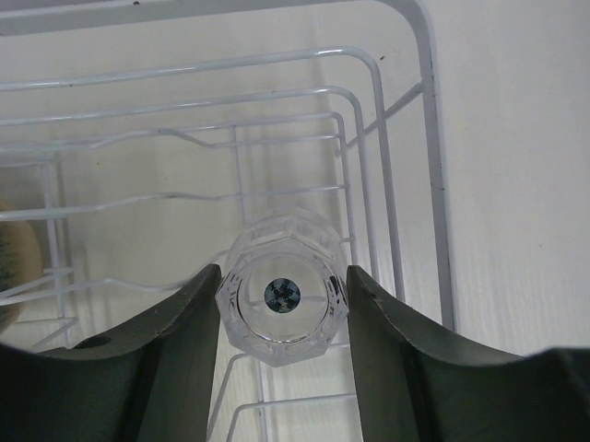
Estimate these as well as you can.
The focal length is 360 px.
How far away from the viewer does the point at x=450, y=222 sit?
It's 227 millimeters away.
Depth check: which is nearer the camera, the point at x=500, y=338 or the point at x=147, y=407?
Closer: the point at x=147, y=407
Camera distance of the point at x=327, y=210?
The point at x=327, y=210 sits about 227 millimeters away.
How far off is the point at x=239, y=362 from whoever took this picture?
That's 226 millimeters.
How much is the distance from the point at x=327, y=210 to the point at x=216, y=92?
They're about 102 millimeters apart.
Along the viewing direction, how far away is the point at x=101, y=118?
Depth: 225 millimeters.
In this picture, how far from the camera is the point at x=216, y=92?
Close to 226 millimeters.
